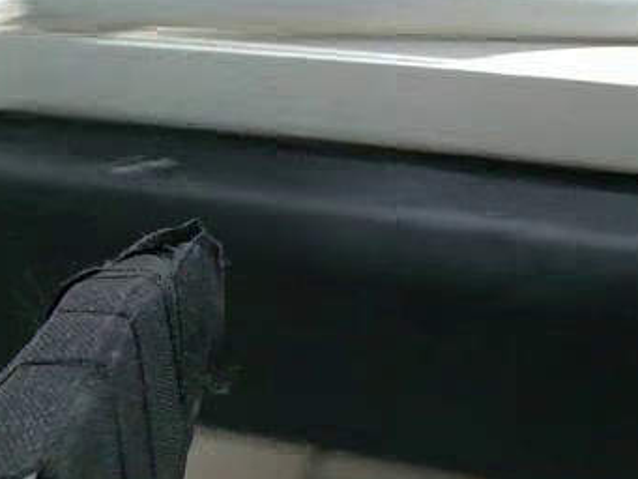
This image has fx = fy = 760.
The surface at 219,182 appears at a camera distance of two hundred fifty-two millimetres.
The vector from the surface at 109,337 to the surface at 219,182 has a length of one hundred seventy-eight millimetres.
The surface at 558,225 appears at a camera distance of two hundred twenty-four millimetres.
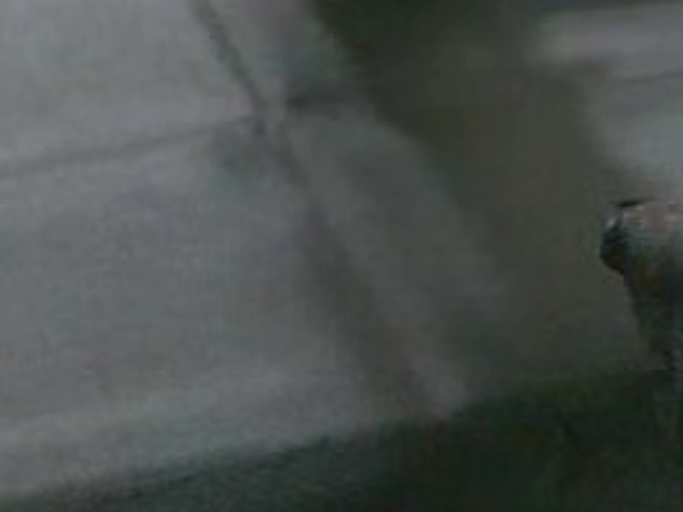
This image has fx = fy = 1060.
The surface at 78,91 appears at a camera distance of two hundred eleven millimetres.
The vector from the surface at 270,200 to the surface at 78,91 has a length of forty-seven millimetres.
The surface at 270,200 appears at a camera distance of two hundred one millimetres.
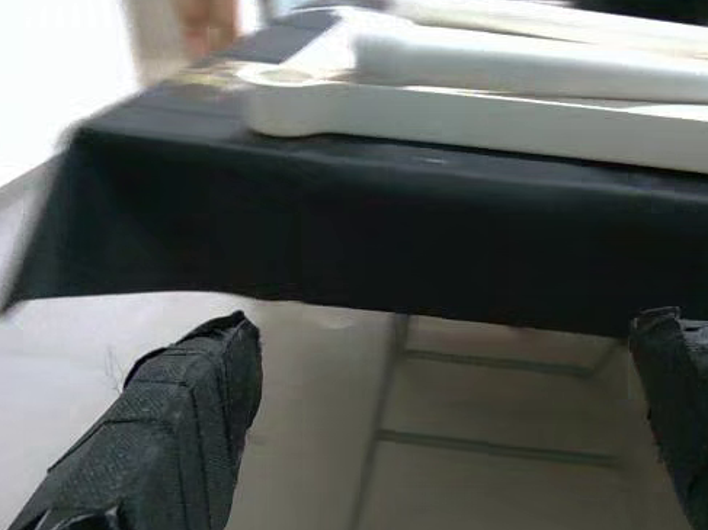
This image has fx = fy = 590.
The surface at 500,140 appears at a camera distance of three hundred thirty-two millimetres.
The vector from the surface at 573,180 to the surface at 124,218 has a length of two hundred fifty-eight millimetres.
The surface at 63,273 appears at a camera distance of three hundred forty-three millimetres.
